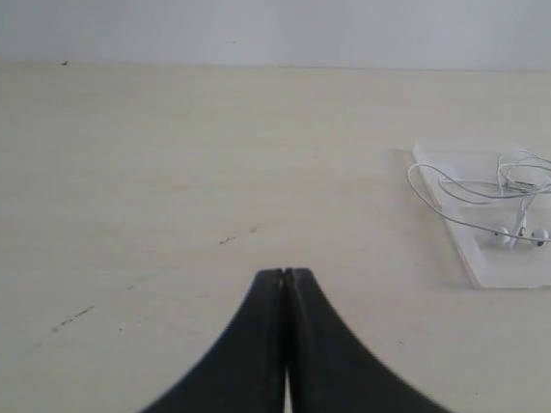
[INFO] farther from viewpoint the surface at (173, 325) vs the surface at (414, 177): The surface at (414, 177)
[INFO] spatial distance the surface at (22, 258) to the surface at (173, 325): 13 cm
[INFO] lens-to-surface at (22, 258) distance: 36 cm
